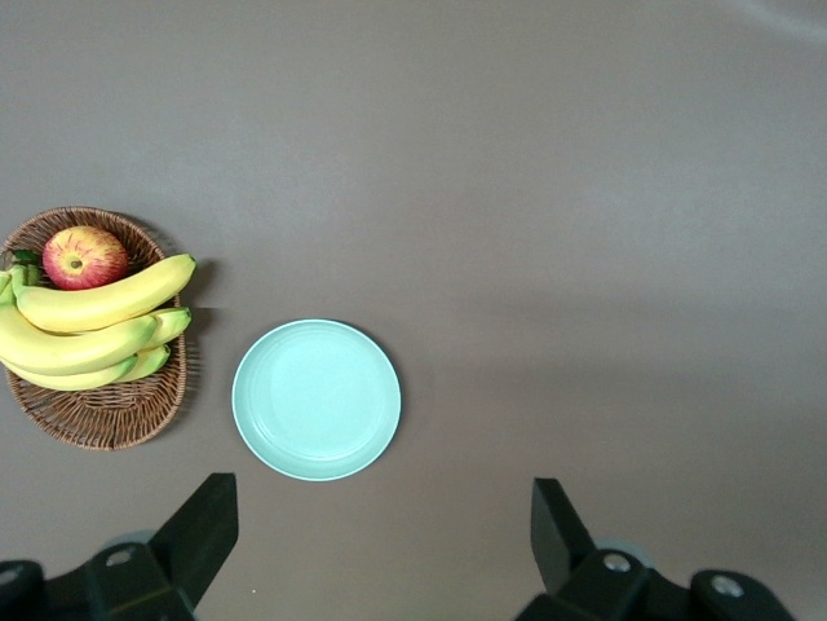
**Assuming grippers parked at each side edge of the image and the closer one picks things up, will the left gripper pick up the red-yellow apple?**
yes

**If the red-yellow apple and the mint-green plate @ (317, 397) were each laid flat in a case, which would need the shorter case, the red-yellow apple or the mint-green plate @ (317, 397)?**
the red-yellow apple

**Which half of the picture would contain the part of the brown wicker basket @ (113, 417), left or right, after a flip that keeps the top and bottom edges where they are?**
right

